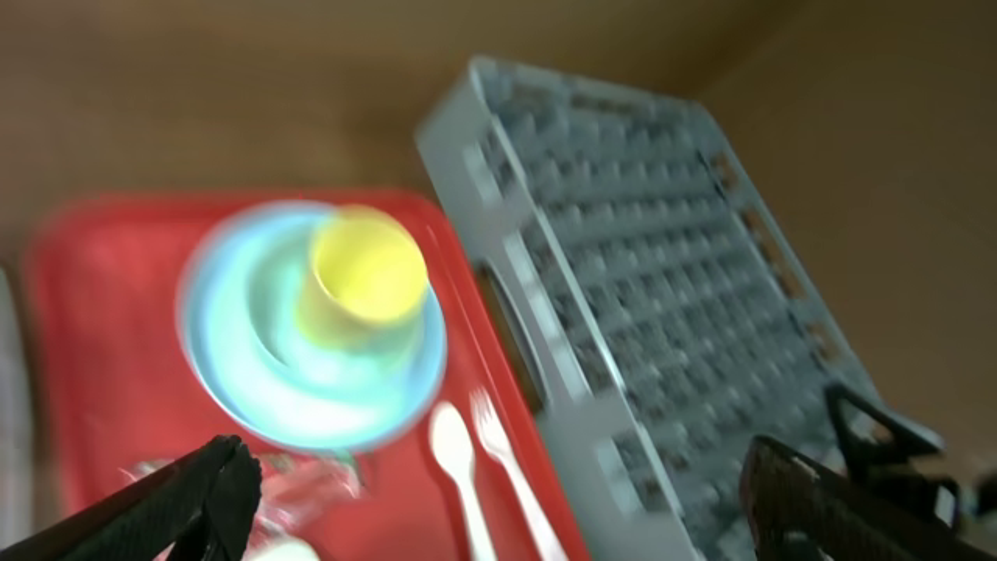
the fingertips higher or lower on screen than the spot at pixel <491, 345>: lower
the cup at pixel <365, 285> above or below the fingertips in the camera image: above
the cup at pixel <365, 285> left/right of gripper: left
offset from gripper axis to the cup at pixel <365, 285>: left: 84 millimetres, then down: 69 millimetres
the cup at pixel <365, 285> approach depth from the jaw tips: 212 millimetres
